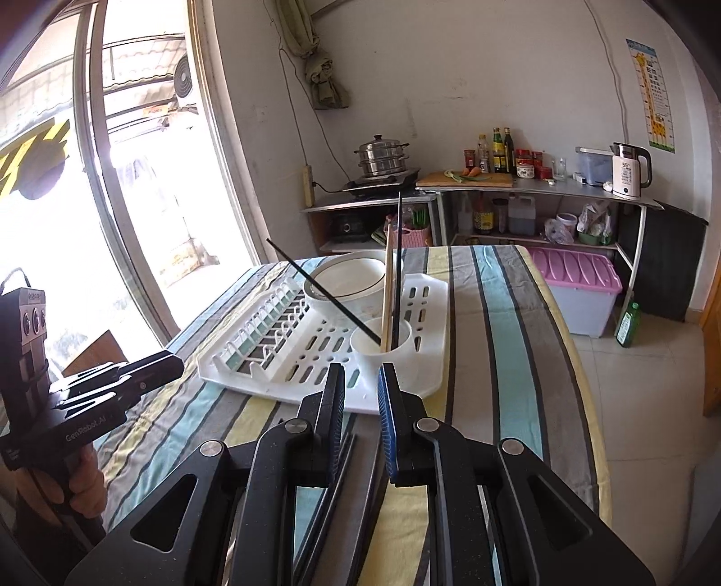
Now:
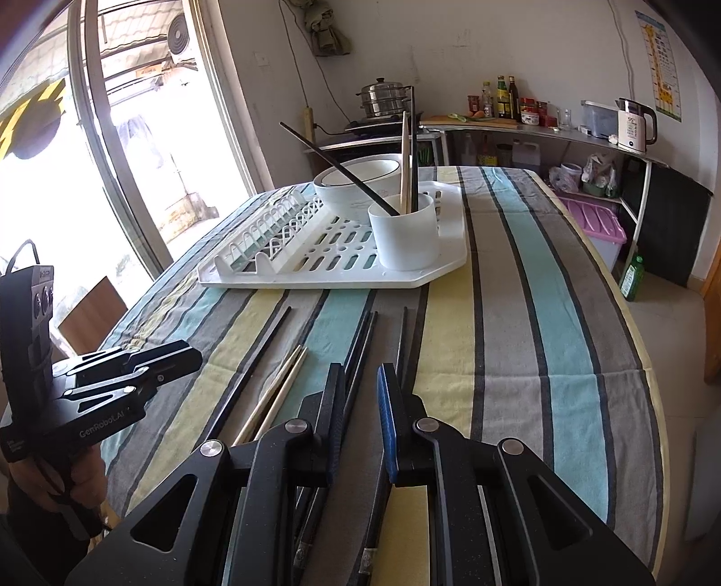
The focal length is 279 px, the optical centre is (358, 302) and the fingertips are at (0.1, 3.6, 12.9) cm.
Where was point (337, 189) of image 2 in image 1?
[323, 303]
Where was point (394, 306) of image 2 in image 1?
[373, 429]
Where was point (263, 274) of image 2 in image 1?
[257, 379]
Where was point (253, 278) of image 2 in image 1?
[249, 382]
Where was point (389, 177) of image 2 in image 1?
[374, 293]
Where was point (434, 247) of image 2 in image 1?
[412, 372]
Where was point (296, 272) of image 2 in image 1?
[287, 382]
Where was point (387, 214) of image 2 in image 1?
[369, 342]
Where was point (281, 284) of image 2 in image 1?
[273, 396]
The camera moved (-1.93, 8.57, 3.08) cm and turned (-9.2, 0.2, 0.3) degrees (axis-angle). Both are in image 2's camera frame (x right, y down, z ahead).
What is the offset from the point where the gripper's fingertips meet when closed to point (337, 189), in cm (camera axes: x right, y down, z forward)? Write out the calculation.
Same point in image 1: (323, 303)
Lens distortion: too large to triangulate
Estimated depth ~ 32.8 cm
Right of the camera ~ -2.6 cm
Down from the camera ~ -14.2 cm
Offset = (right, down, depth) - fingertips = (-2.6, -14.2, 32.8) - (0.1, 3.6, 12.9) = (-2.7, -17.8, 19.9) cm
Would the fingertips close on that exact spot? no
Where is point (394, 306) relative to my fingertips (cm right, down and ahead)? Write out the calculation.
Same point in image 1: (373, 429)
Lens distortion: too large to triangulate
Estimated depth ~ 25.9 cm
Right of the camera = (x - centre x) * depth / focal length = (394 - 358) * 25.9 / 279 = 3.3 cm
Down from the camera = (y - centre y) * depth / focal length = (306 - 302) * 25.9 / 279 = 0.4 cm
Offset = (right, down, depth) - fingertips = (3.3, 0.4, 25.9) - (0.1, 3.6, 12.9) = (3.2, -3.2, 13.0) cm
Would the fingertips close on that exact spot? no
